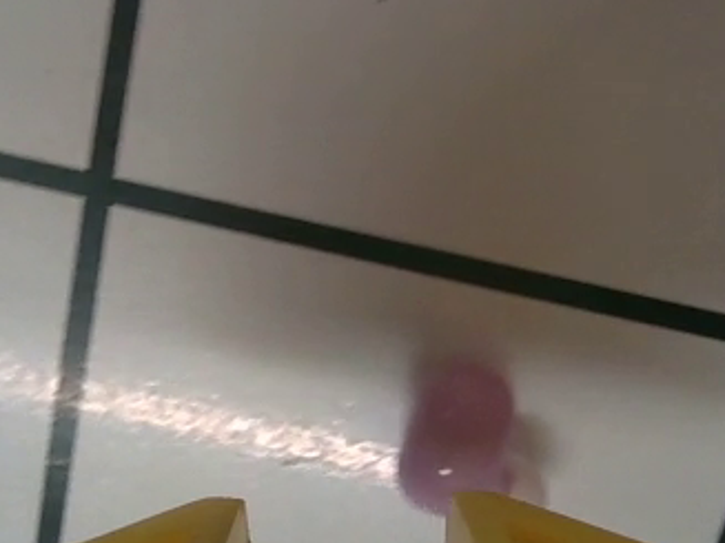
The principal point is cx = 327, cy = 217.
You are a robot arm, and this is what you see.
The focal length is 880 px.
Could you estimate how far the close purple earbud is from the gripper's fingertips in each direction? Please give signed x, y, z in centimetres, where the axes are x forward, y right, z down.
(2.9, 1.7, -0.5)
